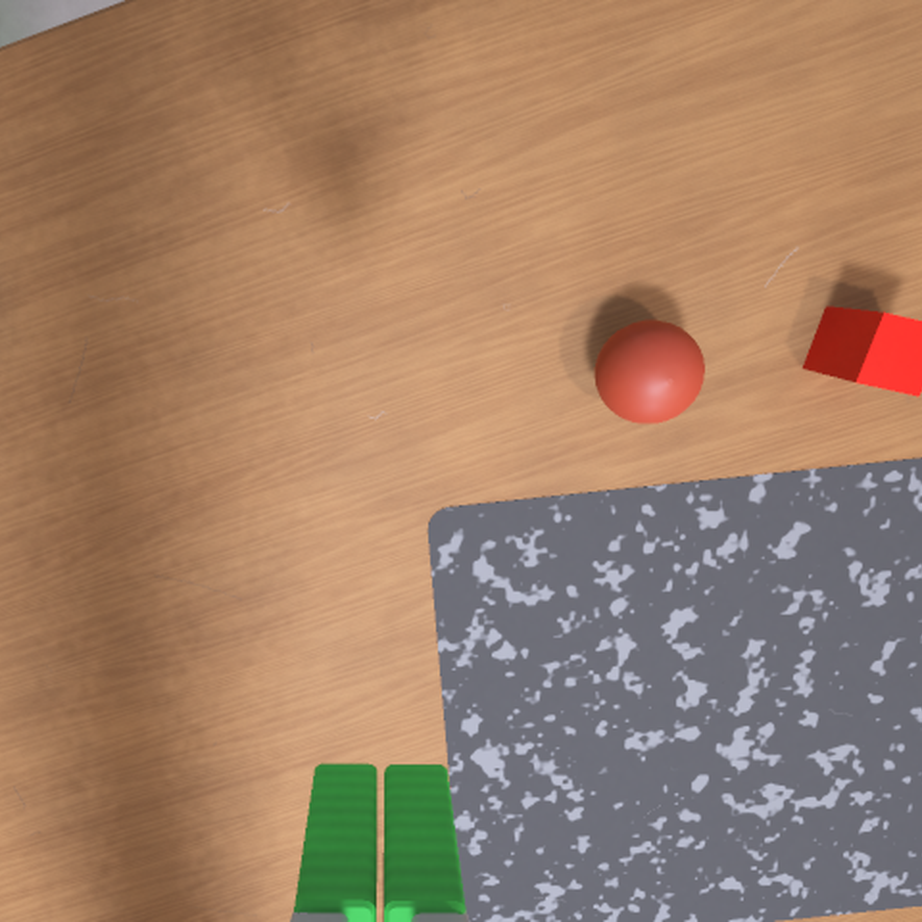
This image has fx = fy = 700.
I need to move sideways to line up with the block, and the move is 181 mm to the right.
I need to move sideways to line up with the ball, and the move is 96 mm to the right.
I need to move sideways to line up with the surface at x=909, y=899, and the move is 283 mm to the right.
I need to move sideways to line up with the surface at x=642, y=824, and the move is 132 mm to the right.
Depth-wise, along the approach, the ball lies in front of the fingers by 160 mm.
